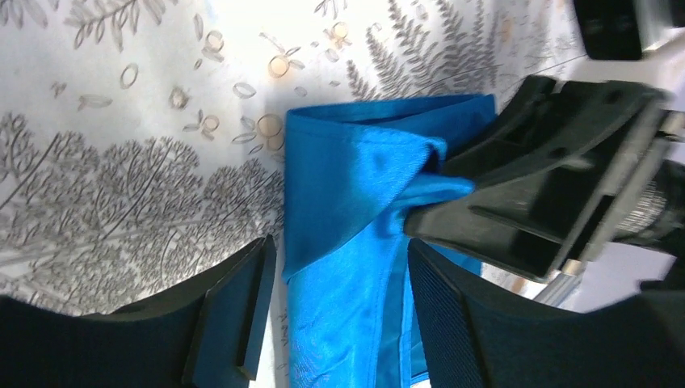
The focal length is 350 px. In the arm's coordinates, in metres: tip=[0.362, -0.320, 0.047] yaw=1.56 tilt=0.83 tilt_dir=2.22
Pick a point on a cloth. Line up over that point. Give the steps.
Cloth: at (367, 149)
Spot straight below the gripper: (339, 241)
Gap right in the picture ≈ 0.009 m
Gap up in the picture ≈ 0.040 m
Picture right, in the arm's axes = (cos(yaw), sin(yaw)) = (cos(1.56), sin(1.56)) = (0.011, 1.000)
Picture up, in the arm's axes = (-sin(yaw), cos(yaw)) = (-1.000, 0.011)
Move = gap right · picture right + gap up · picture up = 0.009 · (0.011, 1.000) + 0.040 · (-1.000, 0.011) = (-0.040, 0.009) m
Target = tip + move = (0.362, -0.320) + (-0.040, 0.009) = (0.322, -0.311) m
Distance to move = √((-0.040)² + 0.009²) = 0.041 m
Lined up already (within 0.02 m)? 0.041 ≥ 0.02, so no
